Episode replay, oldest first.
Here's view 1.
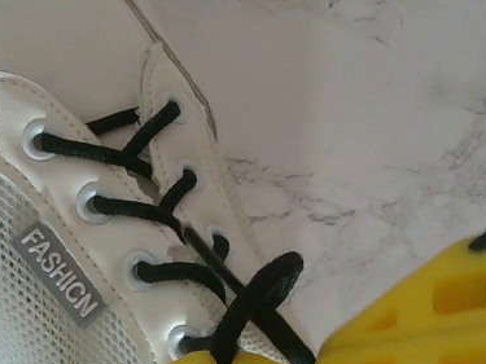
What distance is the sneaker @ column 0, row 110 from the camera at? Roughly 11.8cm.
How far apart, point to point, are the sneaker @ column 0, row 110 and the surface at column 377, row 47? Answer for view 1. Roughly 20.8cm.
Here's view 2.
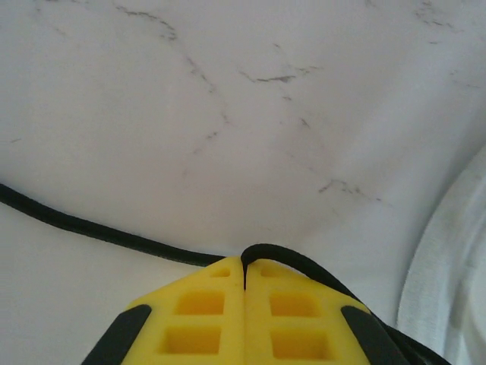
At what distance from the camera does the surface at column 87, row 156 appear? Roughly 8.7cm.
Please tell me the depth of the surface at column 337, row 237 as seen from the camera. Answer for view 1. Roughly 23.9cm.
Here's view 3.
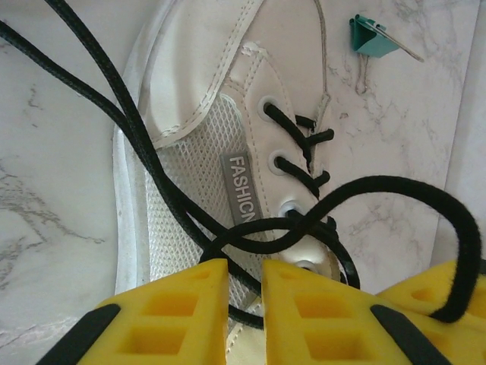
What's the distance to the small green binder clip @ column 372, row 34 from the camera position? Roughly 22.9cm.
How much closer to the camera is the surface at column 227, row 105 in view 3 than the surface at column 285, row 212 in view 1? 12.4cm.
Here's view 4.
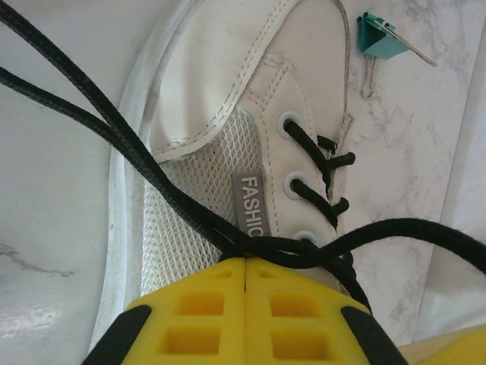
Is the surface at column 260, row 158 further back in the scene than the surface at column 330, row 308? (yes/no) Yes.
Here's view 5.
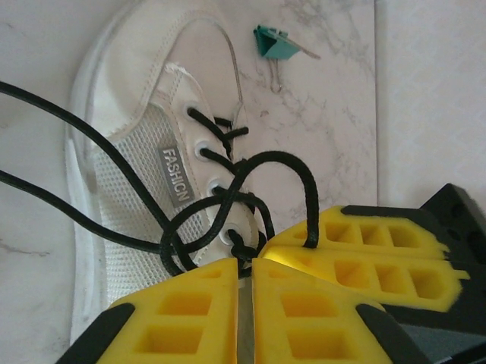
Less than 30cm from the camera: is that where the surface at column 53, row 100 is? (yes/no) Yes.
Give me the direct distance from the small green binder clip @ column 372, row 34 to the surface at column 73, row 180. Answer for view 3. Roughly 23.3cm.
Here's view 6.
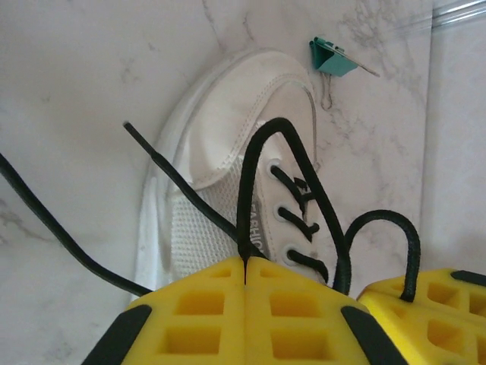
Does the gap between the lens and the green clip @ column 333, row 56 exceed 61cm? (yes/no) No.
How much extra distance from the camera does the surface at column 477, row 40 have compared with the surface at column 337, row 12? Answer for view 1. Roughly 6.8cm.
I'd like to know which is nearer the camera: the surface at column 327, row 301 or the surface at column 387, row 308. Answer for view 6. The surface at column 327, row 301.
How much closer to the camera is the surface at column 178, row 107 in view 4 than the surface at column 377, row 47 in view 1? 18.3cm.
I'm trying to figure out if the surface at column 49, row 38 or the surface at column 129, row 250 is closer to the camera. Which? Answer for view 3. The surface at column 49, row 38.
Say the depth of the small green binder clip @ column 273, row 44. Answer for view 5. Roughly 26.5cm.
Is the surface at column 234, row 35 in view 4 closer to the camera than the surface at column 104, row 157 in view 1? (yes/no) Yes.
